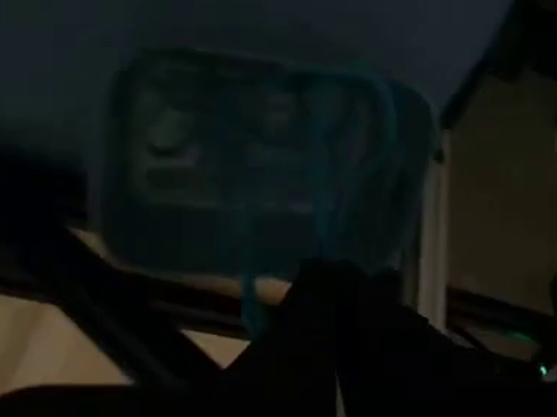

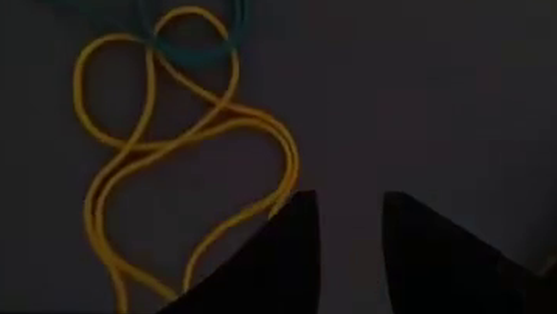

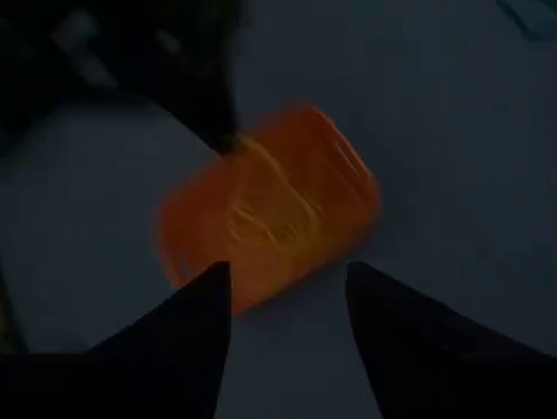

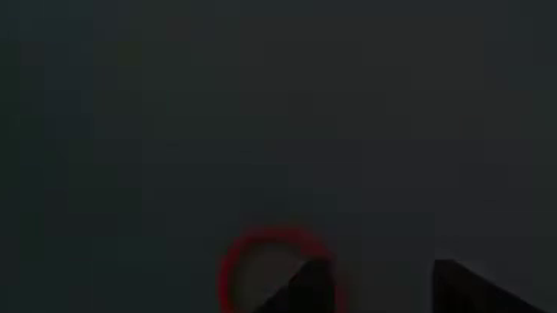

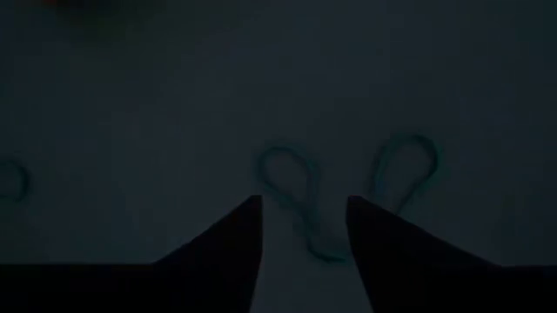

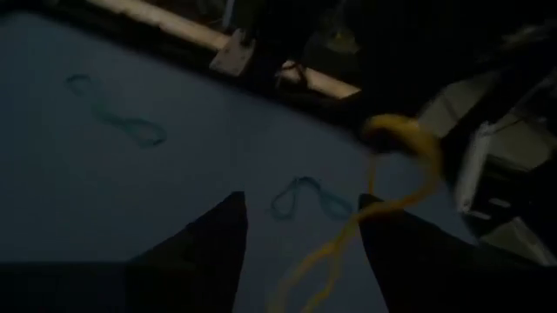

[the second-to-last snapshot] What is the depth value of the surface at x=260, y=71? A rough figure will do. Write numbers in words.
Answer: fifteen centimetres
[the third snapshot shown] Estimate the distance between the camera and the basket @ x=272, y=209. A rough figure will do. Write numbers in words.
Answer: thirty centimetres
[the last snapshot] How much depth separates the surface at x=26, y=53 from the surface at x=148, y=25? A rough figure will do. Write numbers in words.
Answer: thirteen centimetres
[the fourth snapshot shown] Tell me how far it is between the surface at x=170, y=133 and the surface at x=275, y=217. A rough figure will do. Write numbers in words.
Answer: three centimetres
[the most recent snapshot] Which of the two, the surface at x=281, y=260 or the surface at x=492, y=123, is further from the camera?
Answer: the surface at x=492, y=123
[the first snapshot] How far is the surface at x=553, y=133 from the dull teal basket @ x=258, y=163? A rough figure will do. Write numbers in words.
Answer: one hundred thirty centimetres
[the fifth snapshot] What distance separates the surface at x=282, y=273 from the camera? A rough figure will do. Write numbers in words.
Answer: sixteen centimetres
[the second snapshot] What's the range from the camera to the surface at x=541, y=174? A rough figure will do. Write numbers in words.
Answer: nineteen centimetres
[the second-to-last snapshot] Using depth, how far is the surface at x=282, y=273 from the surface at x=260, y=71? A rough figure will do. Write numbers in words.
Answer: eleven centimetres
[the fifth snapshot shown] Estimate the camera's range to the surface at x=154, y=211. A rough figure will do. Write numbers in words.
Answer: seventeen centimetres
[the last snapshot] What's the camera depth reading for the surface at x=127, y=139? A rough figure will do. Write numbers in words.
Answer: thirty-one centimetres
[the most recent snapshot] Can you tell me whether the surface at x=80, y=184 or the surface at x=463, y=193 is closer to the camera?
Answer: the surface at x=80, y=184
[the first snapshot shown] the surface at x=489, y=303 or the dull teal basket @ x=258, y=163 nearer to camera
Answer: the dull teal basket @ x=258, y=163
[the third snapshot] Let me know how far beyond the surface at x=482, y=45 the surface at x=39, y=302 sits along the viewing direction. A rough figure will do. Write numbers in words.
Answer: eight centimetres
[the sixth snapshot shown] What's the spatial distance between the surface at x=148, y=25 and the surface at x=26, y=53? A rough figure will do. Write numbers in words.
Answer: nineteen centimetres
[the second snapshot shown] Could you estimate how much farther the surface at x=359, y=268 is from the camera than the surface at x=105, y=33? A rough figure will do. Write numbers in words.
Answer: three centimetres
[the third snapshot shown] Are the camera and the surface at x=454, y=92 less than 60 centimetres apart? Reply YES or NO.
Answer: YES
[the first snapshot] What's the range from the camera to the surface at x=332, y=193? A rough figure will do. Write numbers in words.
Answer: twenty-seven centimetres
